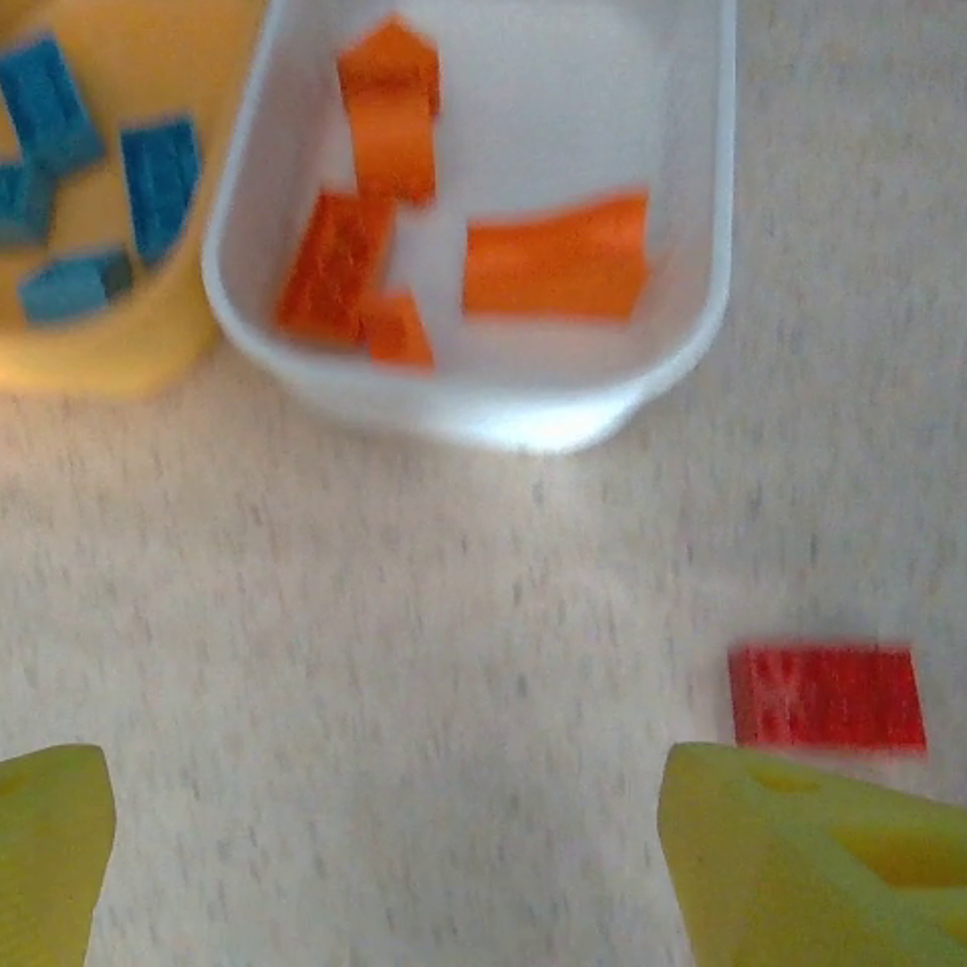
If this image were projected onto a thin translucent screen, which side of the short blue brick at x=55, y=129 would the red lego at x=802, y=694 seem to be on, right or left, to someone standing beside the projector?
right
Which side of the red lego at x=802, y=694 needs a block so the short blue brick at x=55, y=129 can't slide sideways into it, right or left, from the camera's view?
left
